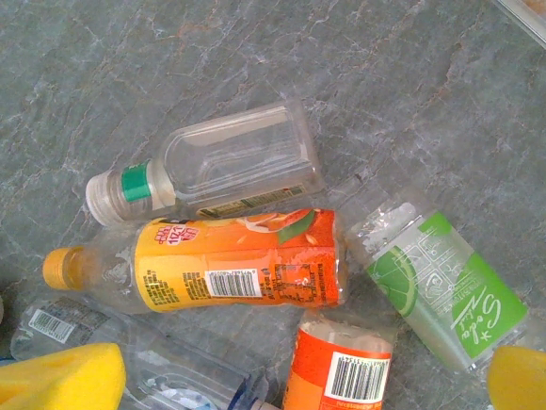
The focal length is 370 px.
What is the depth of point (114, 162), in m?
0.31
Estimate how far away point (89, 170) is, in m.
0.31
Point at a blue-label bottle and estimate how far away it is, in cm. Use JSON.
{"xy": [179, 396], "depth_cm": 22.4}
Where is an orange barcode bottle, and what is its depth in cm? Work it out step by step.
Pixel: (340, 396)
Edge pixels: (287, 381), (382, 402)
Size in pixels = sqrt((382 - 287)^2 + (402 - 381)^2) = 97 px
Actual size ≈ 5.4 cm
Depth = focal length * actual size / size in pixels = 370 * 5.4 / 97 = 20.6 cm
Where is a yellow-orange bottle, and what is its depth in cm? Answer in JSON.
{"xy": [235, 273], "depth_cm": 21.5}
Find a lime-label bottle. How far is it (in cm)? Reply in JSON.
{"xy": [448, 291], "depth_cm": 19.8}
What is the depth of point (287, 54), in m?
0.30
